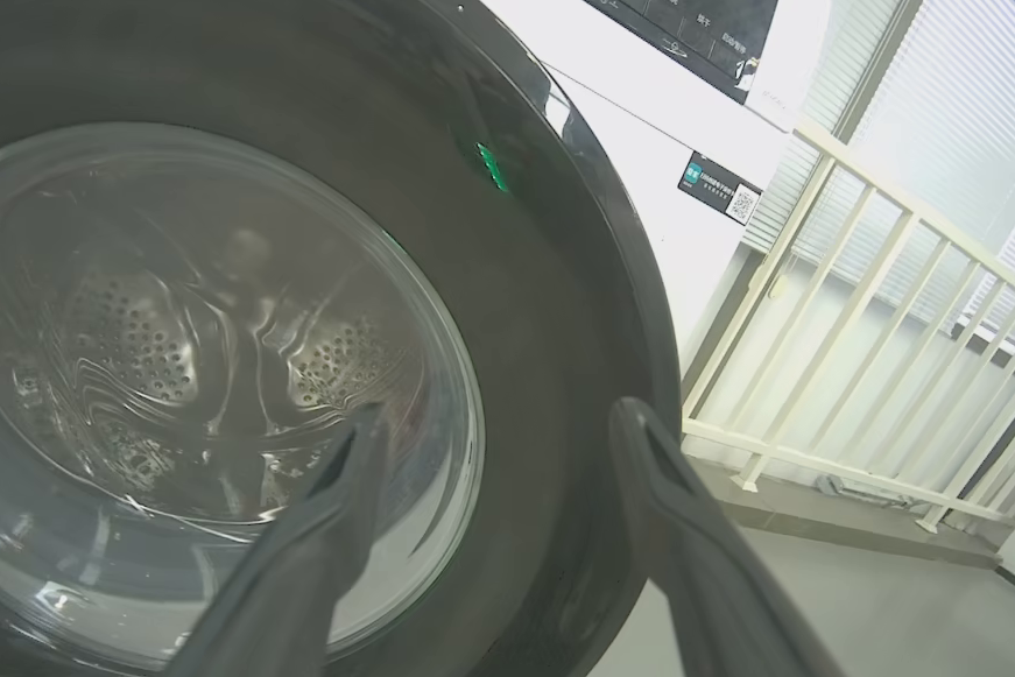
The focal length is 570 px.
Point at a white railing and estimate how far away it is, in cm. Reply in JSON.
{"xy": [911, 444], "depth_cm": 178.9}
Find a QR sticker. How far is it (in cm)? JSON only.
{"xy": [746, 199], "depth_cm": 38.5}
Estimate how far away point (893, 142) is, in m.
1.357
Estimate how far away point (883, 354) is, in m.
1.605
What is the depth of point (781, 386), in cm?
163.2
